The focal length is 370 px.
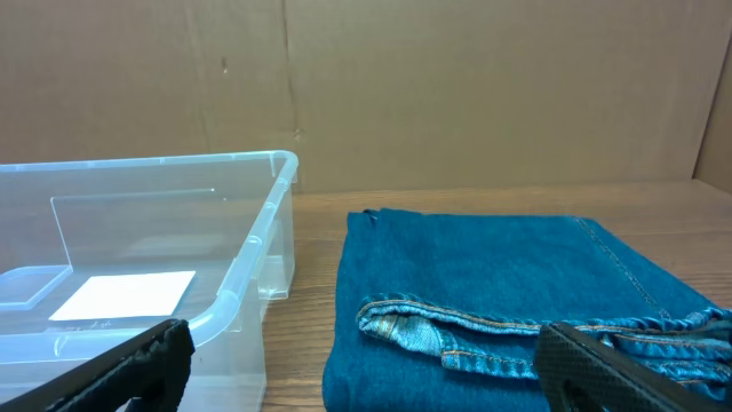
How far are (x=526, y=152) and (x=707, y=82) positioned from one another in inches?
11.33

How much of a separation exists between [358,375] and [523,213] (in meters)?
0.392

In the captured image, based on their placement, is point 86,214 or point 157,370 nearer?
point 157,370

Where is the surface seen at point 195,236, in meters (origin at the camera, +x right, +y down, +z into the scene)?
(-0.202, 0.038, 0.446)

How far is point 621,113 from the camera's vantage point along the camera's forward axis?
594 millimetres

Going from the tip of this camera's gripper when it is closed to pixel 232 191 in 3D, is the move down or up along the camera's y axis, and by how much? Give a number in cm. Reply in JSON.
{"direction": "up", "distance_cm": 4.9}

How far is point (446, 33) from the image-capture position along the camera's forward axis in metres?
0.549

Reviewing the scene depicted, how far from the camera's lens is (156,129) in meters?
0.604

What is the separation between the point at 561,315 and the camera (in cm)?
29.2

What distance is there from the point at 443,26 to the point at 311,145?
0.271 m

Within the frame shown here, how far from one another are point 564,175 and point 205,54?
615 millimetres

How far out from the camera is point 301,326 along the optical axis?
1.165ft

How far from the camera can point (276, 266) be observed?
370 millimetres

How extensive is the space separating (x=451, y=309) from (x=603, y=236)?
0.239 m

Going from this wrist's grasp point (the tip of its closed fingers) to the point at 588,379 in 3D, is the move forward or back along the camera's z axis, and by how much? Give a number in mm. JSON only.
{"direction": "back", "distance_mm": 20}

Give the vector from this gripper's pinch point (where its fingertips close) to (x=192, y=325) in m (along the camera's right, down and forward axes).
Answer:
(-0.078, 0.021, 0.076)

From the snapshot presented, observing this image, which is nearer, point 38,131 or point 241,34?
point 241,34

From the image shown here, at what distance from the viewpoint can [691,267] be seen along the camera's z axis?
414 mm

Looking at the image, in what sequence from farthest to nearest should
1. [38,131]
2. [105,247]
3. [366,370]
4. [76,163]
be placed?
[38,131] → [105,247] → [76,163] → [366,370]

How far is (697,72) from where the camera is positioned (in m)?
0.570

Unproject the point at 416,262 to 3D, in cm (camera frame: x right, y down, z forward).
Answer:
(5.0, 5.3, 34.0)

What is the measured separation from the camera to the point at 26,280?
431 mm

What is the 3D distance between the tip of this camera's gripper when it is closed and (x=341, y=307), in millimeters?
219

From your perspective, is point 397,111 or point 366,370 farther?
point 397,111

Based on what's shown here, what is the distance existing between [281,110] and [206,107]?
0.120 m

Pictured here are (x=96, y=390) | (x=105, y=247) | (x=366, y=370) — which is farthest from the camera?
(x=105, y=247)

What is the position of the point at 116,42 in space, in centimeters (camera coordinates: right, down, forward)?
(-37.0, -24.3, 55.2)
